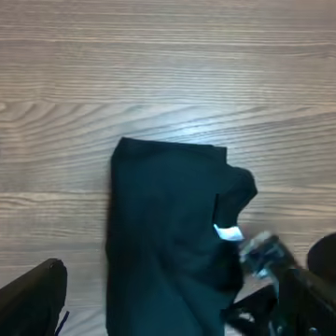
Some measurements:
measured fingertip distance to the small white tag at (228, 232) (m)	0.330
